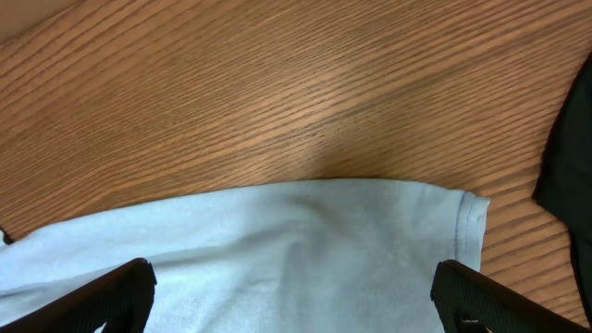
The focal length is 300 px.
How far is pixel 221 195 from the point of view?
0.232 meters

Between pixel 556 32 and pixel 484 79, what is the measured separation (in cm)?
5.2

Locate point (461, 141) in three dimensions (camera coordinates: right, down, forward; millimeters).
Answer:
(117, -16, 209)

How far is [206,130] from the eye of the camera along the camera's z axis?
9.15 inches

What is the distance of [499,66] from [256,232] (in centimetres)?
20.9

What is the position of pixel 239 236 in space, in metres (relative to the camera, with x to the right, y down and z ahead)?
(-0.042, 0.055, 0.232)

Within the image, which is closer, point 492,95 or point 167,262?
point 492,95

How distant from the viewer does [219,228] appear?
0.233 metres

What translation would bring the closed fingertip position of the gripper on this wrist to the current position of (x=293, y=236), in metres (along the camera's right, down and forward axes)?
(0.000, 0.019, 0.131)

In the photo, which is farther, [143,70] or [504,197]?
[143,70]

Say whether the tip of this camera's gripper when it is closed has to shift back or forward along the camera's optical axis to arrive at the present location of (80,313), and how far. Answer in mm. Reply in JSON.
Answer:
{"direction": "back", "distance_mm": 31}

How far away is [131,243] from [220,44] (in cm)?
17.3

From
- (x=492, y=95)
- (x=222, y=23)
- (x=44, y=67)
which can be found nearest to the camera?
(x=492, y=95)

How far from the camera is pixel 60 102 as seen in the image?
0.248m

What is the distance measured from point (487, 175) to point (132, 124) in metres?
0.269

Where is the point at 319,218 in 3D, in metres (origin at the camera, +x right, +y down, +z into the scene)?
(0.019, 0.040, 0.223)

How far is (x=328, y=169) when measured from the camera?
222mm

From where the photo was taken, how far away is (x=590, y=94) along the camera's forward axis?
193 millimetres

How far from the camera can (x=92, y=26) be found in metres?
0.241

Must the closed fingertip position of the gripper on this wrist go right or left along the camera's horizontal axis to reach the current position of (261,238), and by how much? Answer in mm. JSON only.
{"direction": "left", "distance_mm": 24}

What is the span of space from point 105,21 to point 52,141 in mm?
109

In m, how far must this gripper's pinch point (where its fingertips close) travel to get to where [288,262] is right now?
0.138

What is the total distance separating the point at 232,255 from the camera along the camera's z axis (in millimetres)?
232

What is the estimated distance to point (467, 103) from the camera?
207 millimetres

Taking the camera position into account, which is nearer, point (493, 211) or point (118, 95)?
point (493, 211)

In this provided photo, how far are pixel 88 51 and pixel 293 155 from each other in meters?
0.189

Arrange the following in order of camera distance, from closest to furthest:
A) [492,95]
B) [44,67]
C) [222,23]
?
[492,95] → [222,23] → [44,67]
